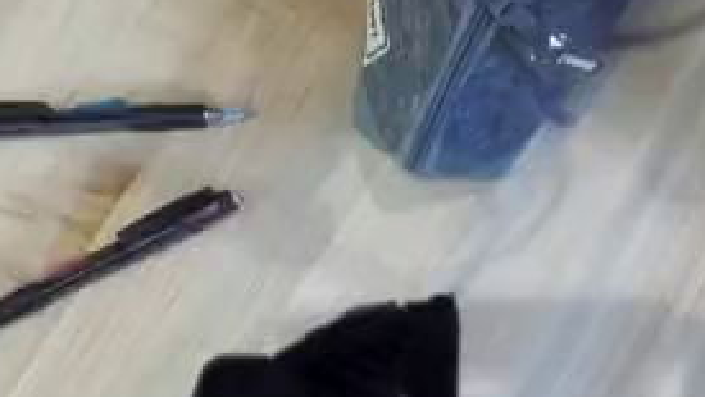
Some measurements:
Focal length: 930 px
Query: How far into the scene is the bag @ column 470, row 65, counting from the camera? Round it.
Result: ~0.35 meters.
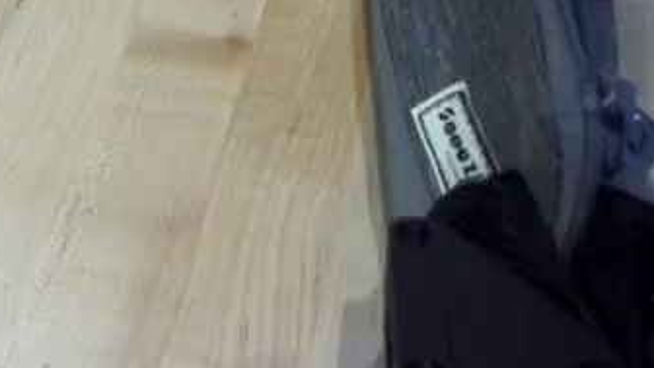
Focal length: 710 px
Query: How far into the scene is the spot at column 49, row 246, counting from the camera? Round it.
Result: ~0.24 meters.
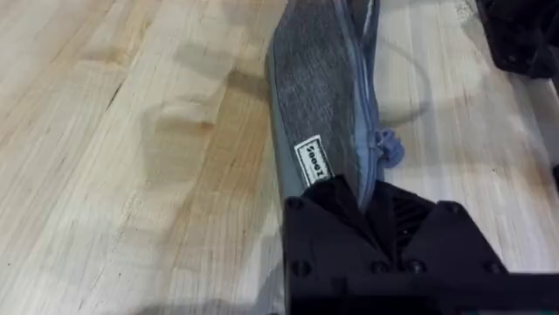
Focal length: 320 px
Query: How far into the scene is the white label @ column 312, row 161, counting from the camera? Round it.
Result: ~0.22 meters.
